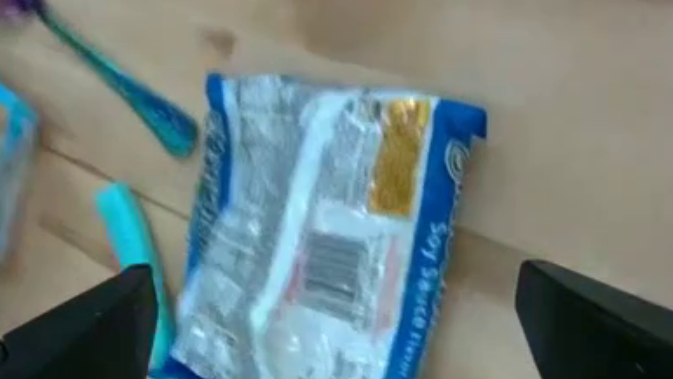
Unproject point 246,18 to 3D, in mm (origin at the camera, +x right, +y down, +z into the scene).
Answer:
(-39, -73, 241)

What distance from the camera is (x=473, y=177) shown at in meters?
0.200

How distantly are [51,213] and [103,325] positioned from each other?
260mm

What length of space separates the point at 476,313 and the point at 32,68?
270 mm

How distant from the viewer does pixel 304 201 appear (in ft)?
0.641

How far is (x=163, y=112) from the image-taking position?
26.3 centimetres

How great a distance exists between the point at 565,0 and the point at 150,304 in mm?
157

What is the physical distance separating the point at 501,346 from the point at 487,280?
2.3cm

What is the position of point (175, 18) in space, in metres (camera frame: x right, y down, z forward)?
(-0.075, -0.079, 0.260)

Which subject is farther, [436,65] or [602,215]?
[436,65]

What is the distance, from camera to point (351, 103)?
19.3cm

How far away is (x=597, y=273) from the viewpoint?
0.600ft

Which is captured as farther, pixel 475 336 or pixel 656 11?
pixel 475 336

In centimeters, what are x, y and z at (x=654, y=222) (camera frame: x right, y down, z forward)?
(9.4, 1.0, 17.5)

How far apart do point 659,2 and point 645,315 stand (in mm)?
123

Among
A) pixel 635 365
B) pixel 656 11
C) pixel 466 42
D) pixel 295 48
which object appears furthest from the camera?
pixel 295 48

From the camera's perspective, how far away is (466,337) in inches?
7.97

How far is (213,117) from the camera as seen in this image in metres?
0.229

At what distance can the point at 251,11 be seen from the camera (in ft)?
0.787

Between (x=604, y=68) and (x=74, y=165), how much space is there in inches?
9.95

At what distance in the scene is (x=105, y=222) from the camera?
0.884ft

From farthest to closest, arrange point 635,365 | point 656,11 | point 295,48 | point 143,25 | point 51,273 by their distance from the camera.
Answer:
point 51,273 → point 143,25 → point 295,48 → point 656,11 → point 635,365

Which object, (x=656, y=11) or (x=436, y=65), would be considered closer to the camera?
(x=656, y=11)
